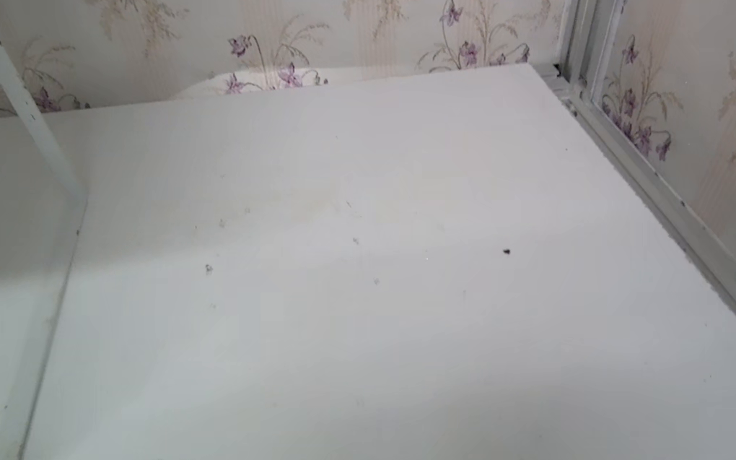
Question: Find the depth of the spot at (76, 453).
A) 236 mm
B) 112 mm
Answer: A

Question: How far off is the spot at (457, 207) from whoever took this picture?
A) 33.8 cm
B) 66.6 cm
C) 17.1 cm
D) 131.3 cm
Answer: A

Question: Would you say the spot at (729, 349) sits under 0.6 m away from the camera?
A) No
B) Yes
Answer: B

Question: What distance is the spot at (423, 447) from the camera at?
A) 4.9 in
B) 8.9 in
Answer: B

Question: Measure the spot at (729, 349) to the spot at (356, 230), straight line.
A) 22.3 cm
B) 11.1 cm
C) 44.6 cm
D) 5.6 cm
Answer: A

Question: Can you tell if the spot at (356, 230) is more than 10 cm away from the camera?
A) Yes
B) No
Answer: A

